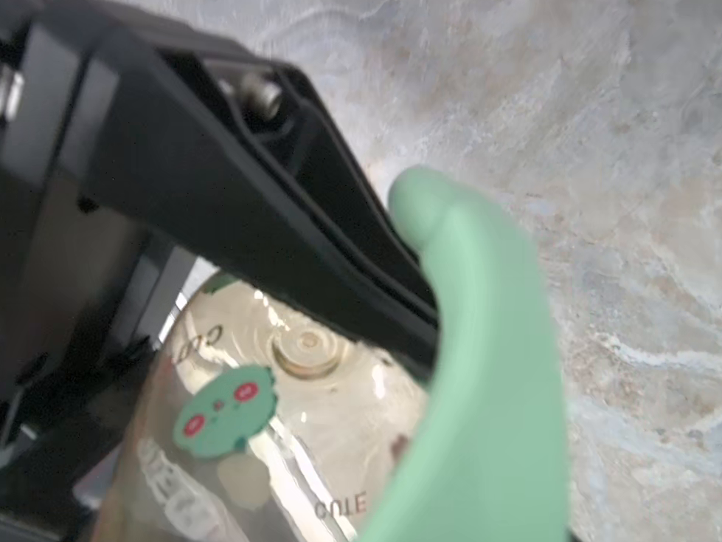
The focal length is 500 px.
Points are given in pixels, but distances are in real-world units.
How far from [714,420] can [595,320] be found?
0.072 m

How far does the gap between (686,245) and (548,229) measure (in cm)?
6.4

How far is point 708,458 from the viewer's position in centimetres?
27.0

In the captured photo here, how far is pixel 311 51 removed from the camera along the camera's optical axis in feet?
0.979

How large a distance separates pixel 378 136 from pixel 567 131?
4.02 inches

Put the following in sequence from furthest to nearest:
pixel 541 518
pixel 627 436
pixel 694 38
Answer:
pixel 627 436 > pixel 694 38 > pixel 541 518

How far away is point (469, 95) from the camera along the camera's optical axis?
0.908 feet

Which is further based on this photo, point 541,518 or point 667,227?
point 667,227

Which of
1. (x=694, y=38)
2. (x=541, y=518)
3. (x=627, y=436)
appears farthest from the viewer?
(x=627, y=436)

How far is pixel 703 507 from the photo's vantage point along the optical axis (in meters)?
0.274

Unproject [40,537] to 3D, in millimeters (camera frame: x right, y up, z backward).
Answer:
(-62, -48, -93)

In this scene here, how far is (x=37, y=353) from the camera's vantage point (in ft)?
0.315

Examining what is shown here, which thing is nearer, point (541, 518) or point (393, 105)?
point (541, 518)

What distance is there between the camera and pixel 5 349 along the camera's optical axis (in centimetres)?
8.7

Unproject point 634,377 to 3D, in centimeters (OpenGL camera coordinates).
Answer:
(14.3, -5.2, -27.4)

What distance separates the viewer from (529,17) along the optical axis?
0.263 m

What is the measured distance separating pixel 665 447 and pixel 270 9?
32.3cm

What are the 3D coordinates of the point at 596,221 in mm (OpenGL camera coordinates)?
(122, 24, -268)

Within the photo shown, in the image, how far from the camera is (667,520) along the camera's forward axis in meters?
0.279

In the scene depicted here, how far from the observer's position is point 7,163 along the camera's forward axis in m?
0.071

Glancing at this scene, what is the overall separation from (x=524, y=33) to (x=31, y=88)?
256 millimetres

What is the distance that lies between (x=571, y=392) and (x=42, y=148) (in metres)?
0.281

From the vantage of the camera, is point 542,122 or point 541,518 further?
point 542,122
